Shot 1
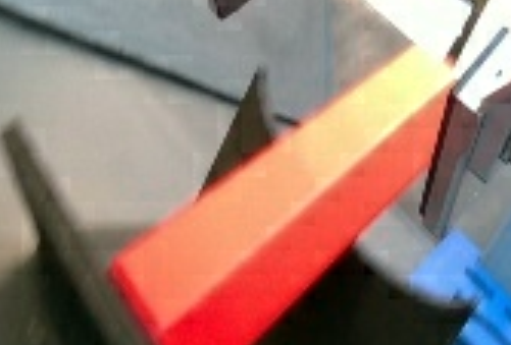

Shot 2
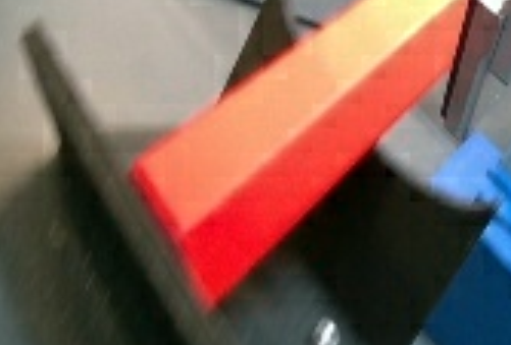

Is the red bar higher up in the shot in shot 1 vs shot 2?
No
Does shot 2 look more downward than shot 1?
Yes
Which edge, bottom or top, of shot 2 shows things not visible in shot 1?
Bottom
